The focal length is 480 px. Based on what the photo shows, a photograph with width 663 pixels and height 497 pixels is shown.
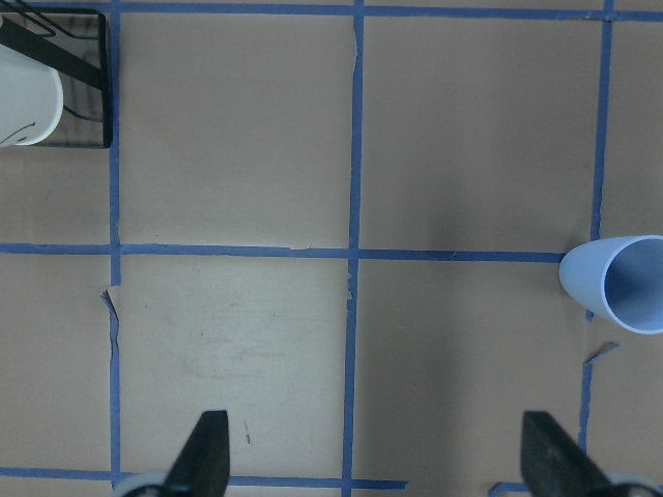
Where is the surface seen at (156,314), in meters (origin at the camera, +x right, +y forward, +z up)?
(-0.180, 0.487, -0.065)

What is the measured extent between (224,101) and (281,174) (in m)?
0.090

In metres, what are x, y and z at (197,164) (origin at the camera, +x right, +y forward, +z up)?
(-0.136, 0.478, 0.086)

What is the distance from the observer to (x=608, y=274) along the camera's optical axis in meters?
0.481

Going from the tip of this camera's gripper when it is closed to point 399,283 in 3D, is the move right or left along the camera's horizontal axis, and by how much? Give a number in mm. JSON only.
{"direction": "right", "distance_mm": 53}

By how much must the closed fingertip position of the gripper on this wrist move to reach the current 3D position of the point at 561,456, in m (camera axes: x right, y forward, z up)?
(0.044, -0.041, 0.006)

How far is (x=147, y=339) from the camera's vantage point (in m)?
0.489

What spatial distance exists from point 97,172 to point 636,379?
1.913 feet

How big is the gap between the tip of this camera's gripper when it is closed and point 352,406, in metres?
0.346

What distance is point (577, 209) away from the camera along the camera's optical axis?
47.8 cm

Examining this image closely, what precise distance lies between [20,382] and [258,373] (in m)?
0.247

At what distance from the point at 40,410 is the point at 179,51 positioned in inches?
15.46

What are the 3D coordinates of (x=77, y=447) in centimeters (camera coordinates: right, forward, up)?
(-26.6, 49.6, -20.5)

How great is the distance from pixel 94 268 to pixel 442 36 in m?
0.416

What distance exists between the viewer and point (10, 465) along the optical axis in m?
0.499

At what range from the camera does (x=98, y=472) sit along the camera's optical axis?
0.498 metres

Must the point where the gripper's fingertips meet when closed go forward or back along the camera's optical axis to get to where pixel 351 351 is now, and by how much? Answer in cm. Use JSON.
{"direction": "forward", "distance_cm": 32.7}

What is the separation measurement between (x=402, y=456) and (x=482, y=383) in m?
0.111

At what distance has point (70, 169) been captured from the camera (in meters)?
0.480

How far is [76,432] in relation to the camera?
1.626 feet

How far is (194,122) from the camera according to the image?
0.476 m

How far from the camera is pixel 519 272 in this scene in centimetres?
48.2
